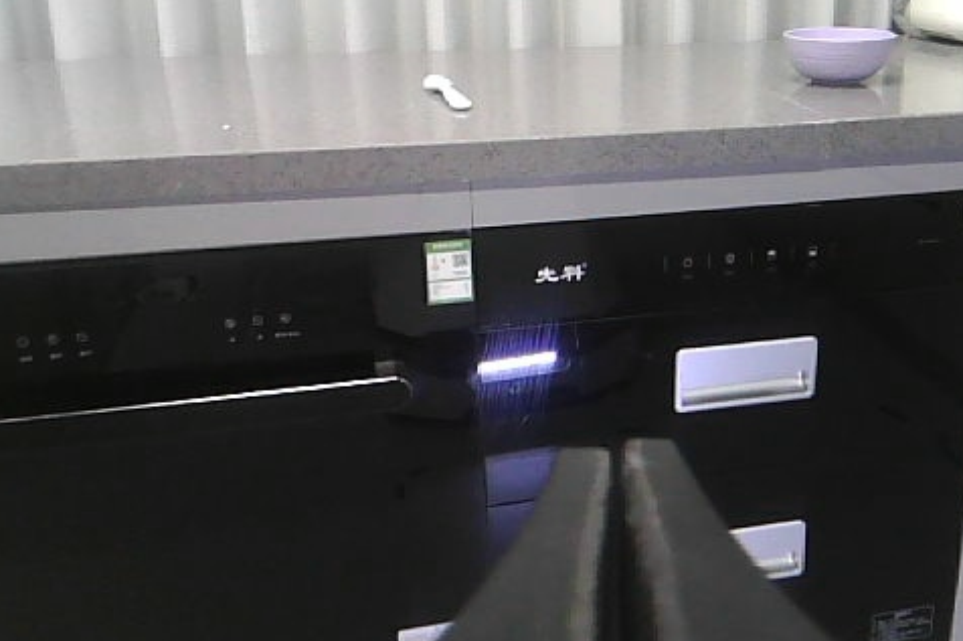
how long is the bowl located at x=830, y=53 actually, not in the image
A) 119 mm B) 171 mm C) 245 mm
A) 119 mm
Work out how far the bowl located at x=830, y=53 is from the camera's viewpoint.
A) 2577 mm B) 1186 mm C) 546 mm
B) 1186 mm
